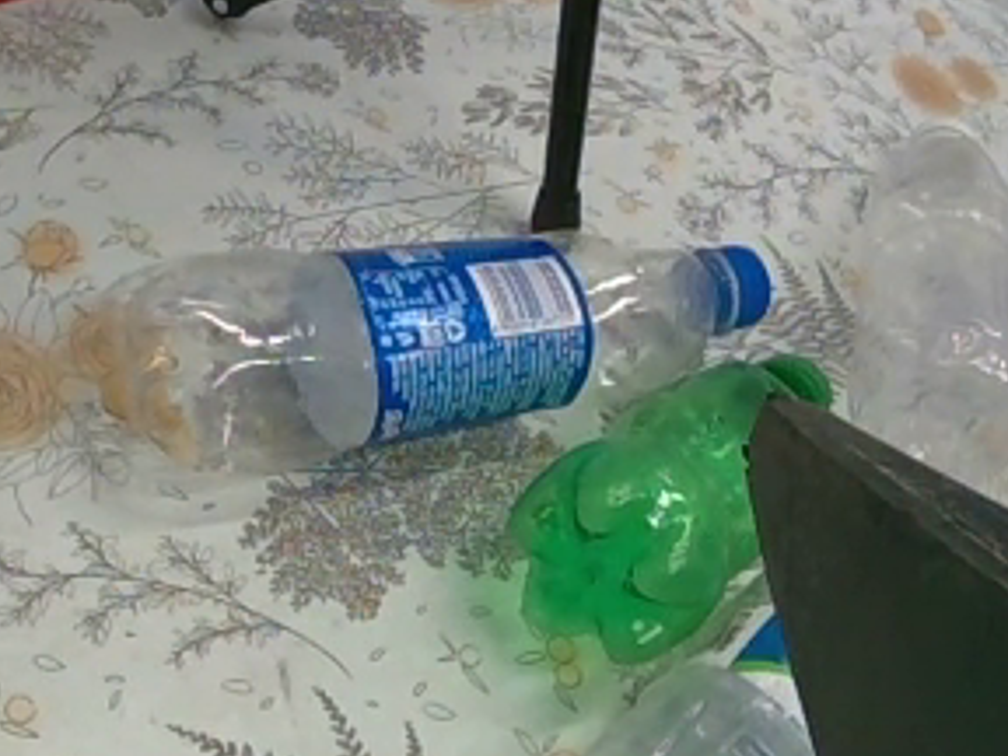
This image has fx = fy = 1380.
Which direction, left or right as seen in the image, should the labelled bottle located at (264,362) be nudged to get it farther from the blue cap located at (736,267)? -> left
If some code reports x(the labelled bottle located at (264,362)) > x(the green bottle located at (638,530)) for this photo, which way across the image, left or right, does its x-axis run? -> left
